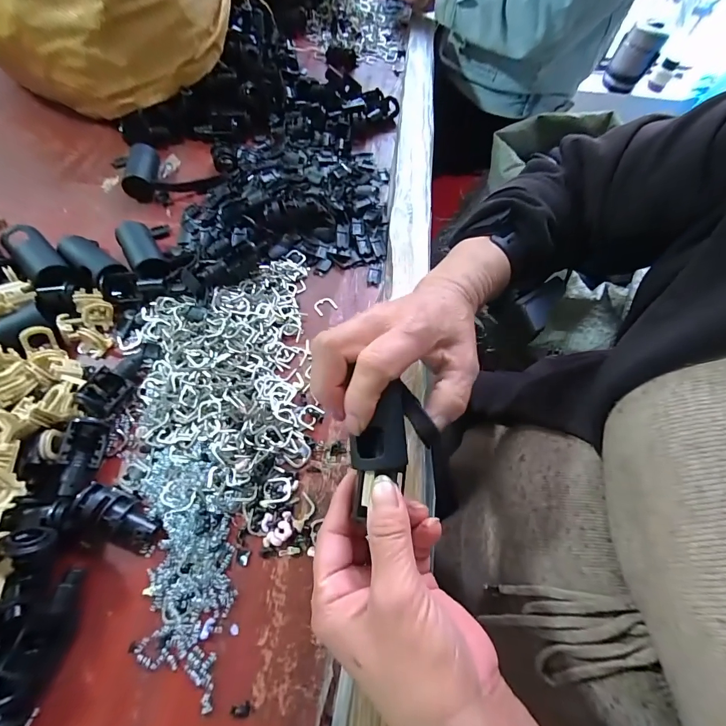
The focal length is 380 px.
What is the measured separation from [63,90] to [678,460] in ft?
2.24

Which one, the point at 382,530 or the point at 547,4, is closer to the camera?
the point at 382,530

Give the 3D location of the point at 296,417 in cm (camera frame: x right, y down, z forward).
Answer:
(-5.2, 4.3, 29.5)

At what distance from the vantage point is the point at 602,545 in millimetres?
214

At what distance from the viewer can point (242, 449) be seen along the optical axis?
0.27m

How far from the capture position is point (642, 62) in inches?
61.23

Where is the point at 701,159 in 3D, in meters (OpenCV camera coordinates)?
(0.179, -0.108, 0.199)

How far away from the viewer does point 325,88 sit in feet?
1.66

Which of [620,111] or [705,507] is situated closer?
[705,507]

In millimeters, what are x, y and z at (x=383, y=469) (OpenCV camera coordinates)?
(10, 54, 189)

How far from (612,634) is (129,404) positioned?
348mm

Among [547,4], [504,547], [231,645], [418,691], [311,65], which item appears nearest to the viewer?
[418,691]

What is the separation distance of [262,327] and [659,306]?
0.904 feet

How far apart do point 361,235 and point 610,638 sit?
367mm

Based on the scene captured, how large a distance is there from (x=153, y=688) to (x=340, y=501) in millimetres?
154

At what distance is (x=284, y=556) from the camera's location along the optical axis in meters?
0.25

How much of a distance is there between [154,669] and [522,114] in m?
0.89

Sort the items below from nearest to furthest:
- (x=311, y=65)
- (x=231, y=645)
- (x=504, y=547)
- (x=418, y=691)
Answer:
(x=418, y=691), (x=231, y=645), (x=504, y=547), (x=311, y=65)

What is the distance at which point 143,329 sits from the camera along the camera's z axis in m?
0.33

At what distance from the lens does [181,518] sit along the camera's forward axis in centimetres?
24.9

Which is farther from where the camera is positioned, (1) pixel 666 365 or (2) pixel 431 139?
(2) pixel 431 139

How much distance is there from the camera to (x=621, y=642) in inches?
7.59

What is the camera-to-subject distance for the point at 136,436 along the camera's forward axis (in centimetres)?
28.4
